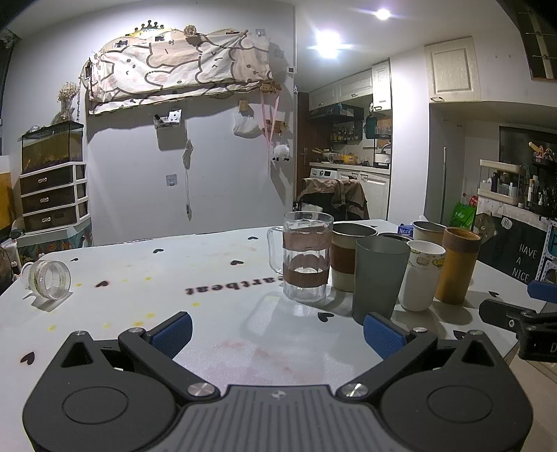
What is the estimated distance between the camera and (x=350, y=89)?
92.71 inches

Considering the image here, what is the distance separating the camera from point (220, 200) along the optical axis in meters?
1.31

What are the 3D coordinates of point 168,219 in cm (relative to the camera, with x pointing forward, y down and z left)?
(125.0, -18.0, 56.7)

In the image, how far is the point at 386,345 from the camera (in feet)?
0.37

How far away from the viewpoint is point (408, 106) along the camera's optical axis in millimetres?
1636

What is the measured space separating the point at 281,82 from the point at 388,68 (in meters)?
1.28

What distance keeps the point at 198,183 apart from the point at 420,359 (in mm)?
1316

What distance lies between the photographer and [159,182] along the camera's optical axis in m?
1.17

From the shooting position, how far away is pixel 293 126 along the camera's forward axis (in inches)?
52.26

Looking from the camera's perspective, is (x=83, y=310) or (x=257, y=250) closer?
(x=83, y=310)

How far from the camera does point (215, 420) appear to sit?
49 millimetres

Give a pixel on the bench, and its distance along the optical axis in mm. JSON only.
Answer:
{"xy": [216, 351], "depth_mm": 293}

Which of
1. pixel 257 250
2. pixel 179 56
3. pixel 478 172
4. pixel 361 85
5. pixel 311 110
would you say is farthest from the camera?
pixel 311 110

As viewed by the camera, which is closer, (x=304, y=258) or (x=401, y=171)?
(x=304, y=258)

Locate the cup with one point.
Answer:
[47, 279]

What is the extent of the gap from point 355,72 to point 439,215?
1.71 metres

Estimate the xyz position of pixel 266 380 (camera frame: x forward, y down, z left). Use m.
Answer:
(0.252, 0.132, 0.013)

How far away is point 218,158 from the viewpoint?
48.56 inches

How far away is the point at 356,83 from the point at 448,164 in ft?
4.39
